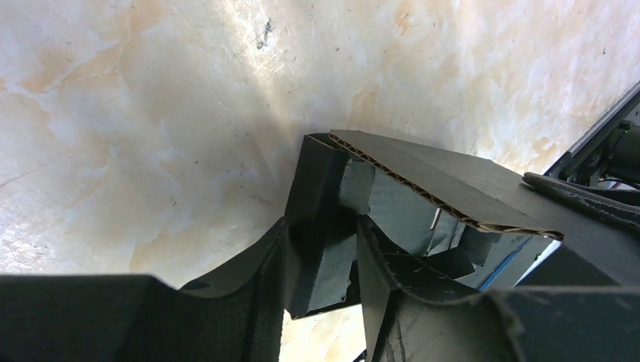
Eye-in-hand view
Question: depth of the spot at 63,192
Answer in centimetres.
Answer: approximately 10.5 centimetres

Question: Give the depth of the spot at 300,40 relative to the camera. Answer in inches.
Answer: approximately 5.2 inches

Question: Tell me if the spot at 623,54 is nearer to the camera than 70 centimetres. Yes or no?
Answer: yes

